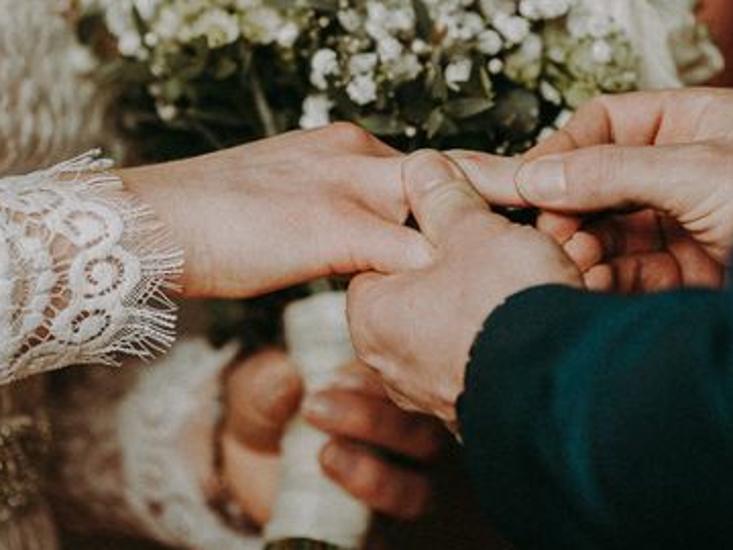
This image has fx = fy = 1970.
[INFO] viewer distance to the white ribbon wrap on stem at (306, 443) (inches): 33
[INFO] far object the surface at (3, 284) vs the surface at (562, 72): surface at (562, 72)
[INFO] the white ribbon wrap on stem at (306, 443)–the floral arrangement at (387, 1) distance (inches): 8
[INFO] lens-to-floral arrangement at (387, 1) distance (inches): 30
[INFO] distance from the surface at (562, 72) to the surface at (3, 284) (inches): 10
